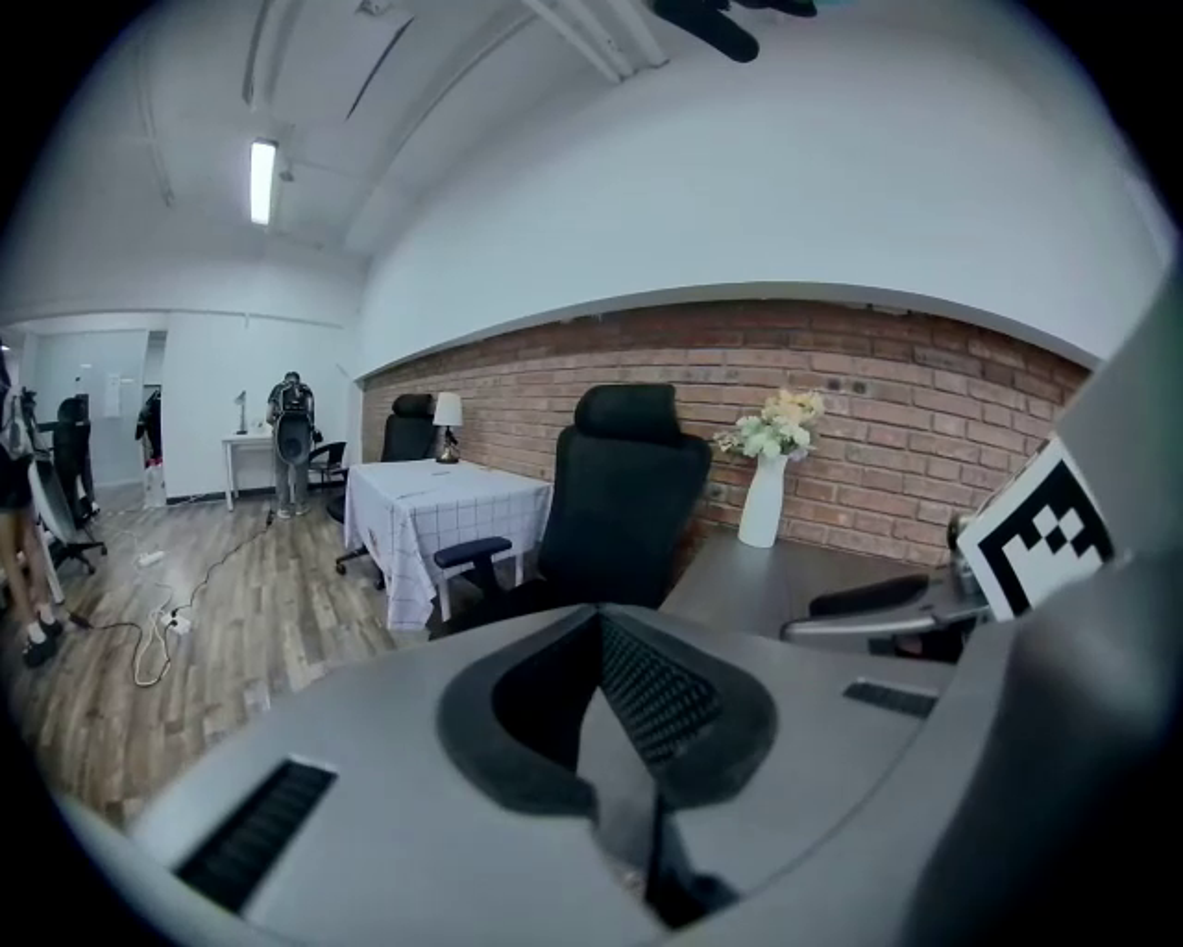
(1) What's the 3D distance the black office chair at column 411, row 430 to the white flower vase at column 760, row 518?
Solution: ~1912 mm
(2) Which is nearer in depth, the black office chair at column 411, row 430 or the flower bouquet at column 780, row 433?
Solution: The flower bouquet
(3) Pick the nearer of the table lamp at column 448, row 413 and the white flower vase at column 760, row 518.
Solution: The white flower vase
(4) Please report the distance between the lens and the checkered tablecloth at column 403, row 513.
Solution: ~666 mm
